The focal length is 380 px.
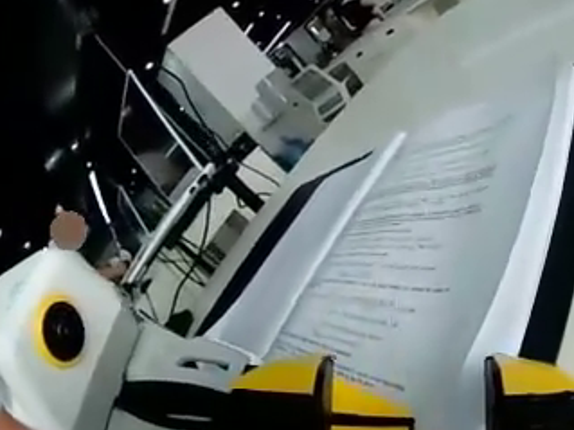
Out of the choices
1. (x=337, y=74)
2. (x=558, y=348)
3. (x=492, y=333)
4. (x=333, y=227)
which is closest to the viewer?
(x=558, y=348)

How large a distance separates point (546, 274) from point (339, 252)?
0.17 m

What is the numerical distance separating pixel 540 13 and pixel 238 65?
461.2 cm

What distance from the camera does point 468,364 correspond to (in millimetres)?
123

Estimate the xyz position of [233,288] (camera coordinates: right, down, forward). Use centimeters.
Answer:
(-7.6, 9.8, 50.6)

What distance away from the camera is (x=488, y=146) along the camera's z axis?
0.22 meters

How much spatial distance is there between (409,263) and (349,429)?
0.11 m

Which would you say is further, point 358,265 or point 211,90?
point 211,90

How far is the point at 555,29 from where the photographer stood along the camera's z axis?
27.8 cm

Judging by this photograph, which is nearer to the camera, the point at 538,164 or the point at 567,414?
the point at 567,414

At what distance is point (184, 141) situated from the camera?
67.0 cm

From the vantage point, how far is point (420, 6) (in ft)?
7.69

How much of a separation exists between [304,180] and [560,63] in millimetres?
444

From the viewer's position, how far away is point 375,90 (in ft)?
2.48

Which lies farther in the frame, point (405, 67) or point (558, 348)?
point (405, 67)

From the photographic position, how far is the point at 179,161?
0.72 meters

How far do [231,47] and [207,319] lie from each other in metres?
4.73

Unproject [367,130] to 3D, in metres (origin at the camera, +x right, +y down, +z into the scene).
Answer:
(0.116, -0.124, 0.538)

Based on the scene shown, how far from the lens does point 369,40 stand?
8.931 ft

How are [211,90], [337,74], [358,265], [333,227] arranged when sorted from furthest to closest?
[211,90], [337,74], [333,227], [358,265]

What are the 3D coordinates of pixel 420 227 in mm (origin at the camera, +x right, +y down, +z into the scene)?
(80, 8, 218)

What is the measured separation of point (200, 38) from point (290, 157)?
2059 mm

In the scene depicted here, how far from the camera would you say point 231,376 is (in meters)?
0.15
